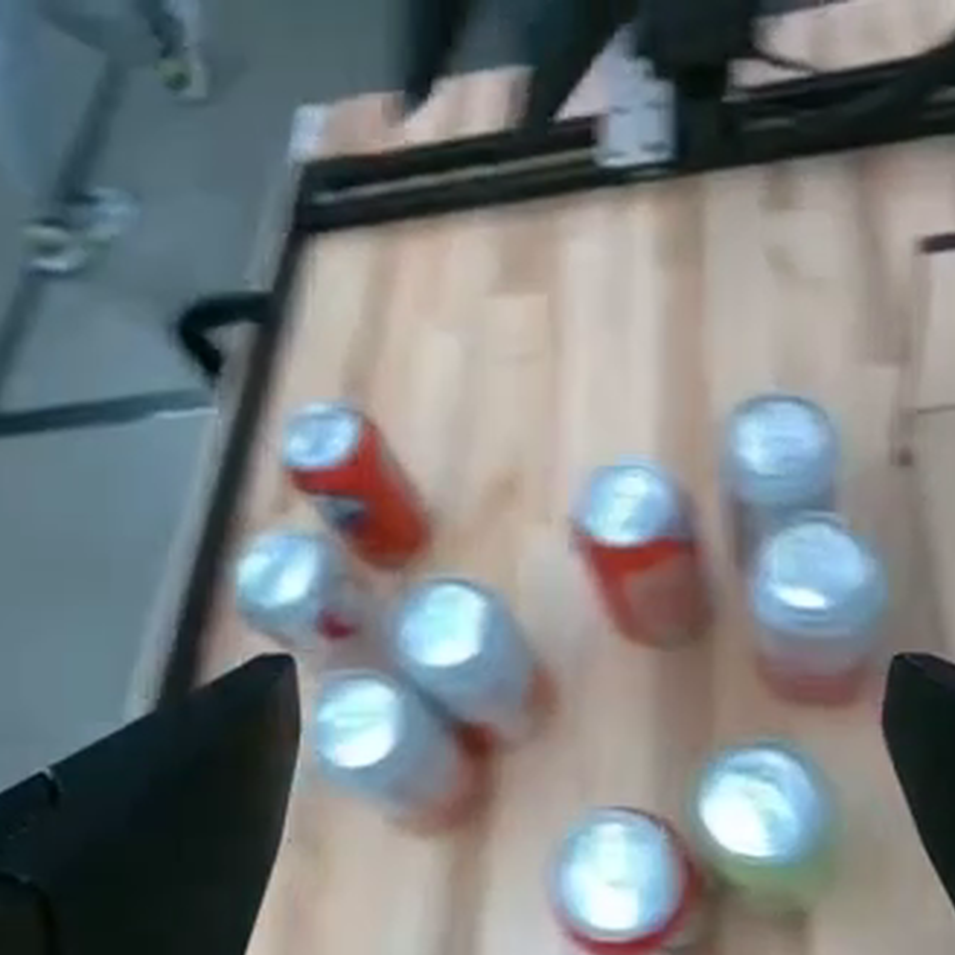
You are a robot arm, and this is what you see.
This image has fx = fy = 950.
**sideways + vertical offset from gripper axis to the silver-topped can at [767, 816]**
right by 9.8 cm, down by 19.1 cm

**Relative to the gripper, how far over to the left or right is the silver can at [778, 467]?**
right by 12.9 cm

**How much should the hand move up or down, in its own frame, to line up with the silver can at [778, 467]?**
down by 7.8 cm

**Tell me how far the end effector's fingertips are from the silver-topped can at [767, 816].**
31.8 cm

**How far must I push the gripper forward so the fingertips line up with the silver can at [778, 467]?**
37.4 cm

